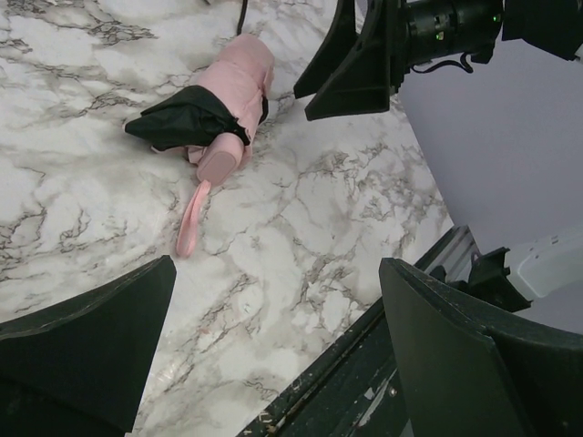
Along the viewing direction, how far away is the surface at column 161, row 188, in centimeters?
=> 31.7 centimeters
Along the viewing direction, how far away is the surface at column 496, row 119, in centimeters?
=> 70.6 centimeters
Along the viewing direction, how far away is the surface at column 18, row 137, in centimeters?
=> 25.1 centimeters
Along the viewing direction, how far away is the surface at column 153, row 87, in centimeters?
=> 34.2 centimeters
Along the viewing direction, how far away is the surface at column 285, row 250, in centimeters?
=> 40.1 centimeters
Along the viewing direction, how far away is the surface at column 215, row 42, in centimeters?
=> 42.2 centimeters
